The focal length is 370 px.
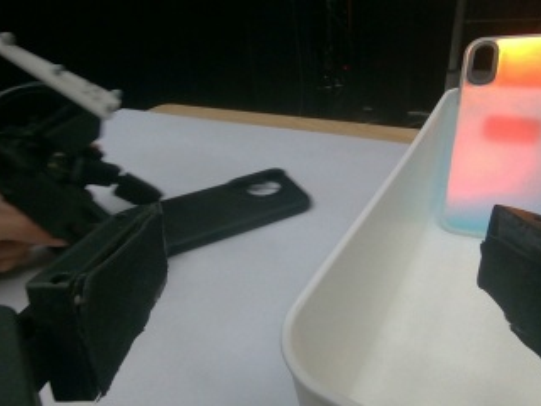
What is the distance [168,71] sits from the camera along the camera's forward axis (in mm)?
1580

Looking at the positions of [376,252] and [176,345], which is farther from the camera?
[176,345]

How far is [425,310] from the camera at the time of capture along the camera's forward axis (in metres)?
0.220

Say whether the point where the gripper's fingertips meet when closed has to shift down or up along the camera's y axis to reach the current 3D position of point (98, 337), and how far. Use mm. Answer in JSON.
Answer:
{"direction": "down", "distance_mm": 18}

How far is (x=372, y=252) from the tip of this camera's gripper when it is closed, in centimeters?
6.6

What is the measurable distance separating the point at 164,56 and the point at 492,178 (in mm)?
1536

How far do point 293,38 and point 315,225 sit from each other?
1325 millimetres

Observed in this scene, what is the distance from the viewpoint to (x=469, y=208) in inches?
10.53

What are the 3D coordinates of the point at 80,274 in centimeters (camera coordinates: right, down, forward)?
(-3.3, 1.2, 6.5)

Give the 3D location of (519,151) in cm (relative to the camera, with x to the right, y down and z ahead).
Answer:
(17.8, -3.7, 25.3)

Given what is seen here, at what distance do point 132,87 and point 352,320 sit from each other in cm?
147.3

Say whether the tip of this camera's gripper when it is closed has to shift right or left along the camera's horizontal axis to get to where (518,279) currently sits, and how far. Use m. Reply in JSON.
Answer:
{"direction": "right", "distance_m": 0.042}

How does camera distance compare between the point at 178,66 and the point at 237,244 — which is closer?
the point at 237,244

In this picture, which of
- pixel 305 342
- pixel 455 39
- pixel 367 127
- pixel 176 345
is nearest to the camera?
pixel 305 342

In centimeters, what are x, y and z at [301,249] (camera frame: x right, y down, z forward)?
(2.5, 3.6, 28.6)

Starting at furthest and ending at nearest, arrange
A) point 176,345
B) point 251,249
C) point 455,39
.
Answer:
point 455,39 > point 251,249 > point 176,345

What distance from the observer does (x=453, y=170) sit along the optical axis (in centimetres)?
27.1

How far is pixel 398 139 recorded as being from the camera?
0.482 meters

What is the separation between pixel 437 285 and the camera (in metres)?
0.236

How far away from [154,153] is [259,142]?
140mm

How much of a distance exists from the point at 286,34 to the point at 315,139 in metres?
1.147

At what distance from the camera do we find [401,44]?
5.201ft

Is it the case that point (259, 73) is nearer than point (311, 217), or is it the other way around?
point (311, 217)

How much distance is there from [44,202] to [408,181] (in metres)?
0.230

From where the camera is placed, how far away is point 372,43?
5.968ft

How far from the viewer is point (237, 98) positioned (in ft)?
5.422

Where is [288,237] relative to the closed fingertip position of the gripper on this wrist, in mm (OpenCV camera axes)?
(2, 22, 189)
